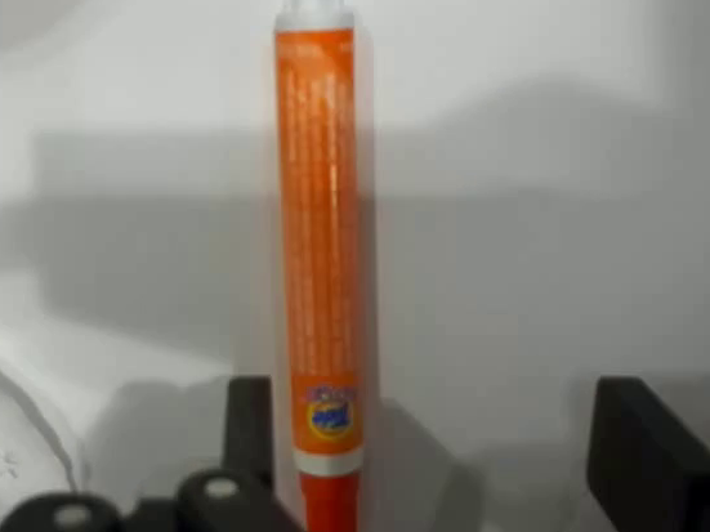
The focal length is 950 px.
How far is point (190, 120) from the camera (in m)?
0.209
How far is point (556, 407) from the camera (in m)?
0.227
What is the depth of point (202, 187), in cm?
21.5
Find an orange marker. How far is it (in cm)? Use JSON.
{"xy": [316, 19], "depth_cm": 19.3}
